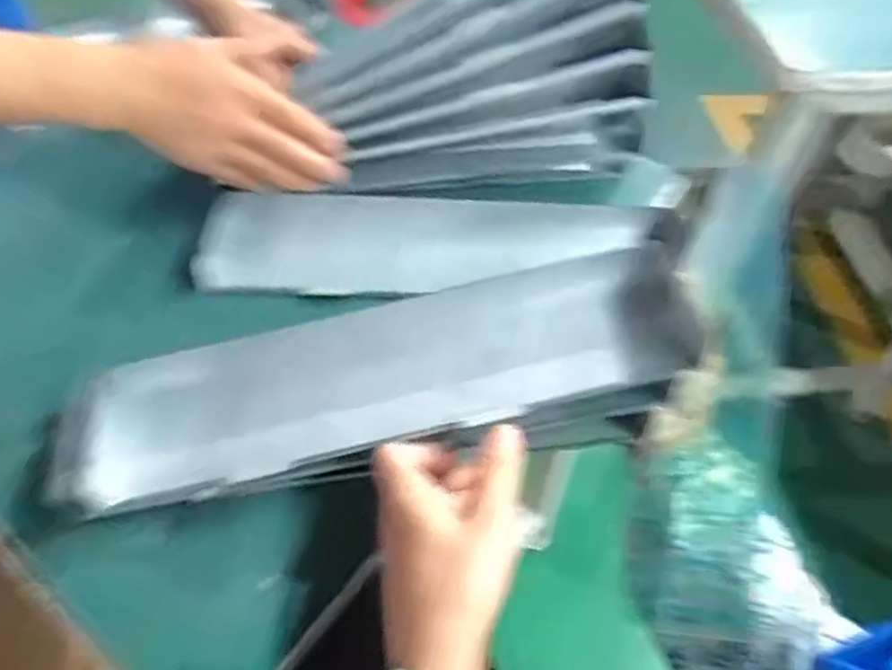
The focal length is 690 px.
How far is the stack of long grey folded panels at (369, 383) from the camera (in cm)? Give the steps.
Opposite edges: (51, 449), (699, 329)
True size ≈ 36.4 cm
Size in pixels = √((699 - 51)² + (449 - 329)²) = 659 px
Distance = focal length × true size / size in pixels = 690 × 36.4 / 659 = 38.1 cm
